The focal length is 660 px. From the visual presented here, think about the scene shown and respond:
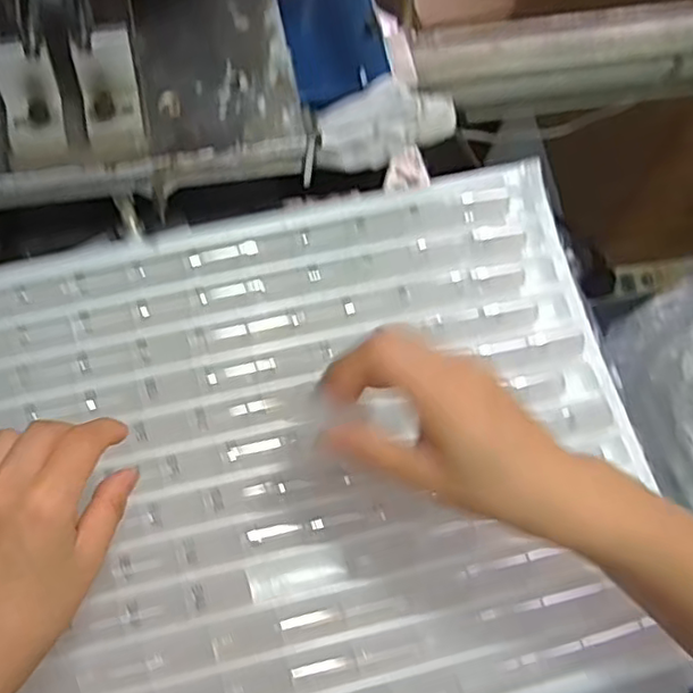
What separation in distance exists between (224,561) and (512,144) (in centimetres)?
94.0

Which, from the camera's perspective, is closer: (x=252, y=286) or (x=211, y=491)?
(x=211, y=491)

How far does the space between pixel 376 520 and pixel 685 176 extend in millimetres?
651

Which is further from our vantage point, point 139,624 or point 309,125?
point 309,125

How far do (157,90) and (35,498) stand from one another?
0.907 feet

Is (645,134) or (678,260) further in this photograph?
(678,260)

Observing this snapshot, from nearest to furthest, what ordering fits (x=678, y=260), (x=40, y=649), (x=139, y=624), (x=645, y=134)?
(x=40, y=649), (x=139, y=624), (x=645, y=134), (x=678, y=260)

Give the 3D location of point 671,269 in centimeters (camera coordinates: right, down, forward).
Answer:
(39.9, -8.0, 95.2)

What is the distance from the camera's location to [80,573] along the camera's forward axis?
0.262m

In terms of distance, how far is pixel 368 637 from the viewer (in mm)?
358

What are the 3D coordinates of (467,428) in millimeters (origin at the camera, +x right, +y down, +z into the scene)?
(50, 38, 293)

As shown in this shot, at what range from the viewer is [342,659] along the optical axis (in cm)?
35.0

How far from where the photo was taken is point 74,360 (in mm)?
402

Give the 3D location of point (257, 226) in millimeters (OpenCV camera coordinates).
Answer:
(-64, -76, 472)

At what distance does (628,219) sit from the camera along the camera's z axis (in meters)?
0.933

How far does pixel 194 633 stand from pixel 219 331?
19.0 centimetres

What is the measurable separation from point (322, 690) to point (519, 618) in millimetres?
121

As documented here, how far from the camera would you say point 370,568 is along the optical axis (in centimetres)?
37.4

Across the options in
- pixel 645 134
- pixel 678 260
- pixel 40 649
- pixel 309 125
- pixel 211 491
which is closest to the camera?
pixel 40 649

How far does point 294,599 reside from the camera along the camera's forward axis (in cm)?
36.0

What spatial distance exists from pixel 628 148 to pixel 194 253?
599 millimetres

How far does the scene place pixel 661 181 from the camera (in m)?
0.876

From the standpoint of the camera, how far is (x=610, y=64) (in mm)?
564
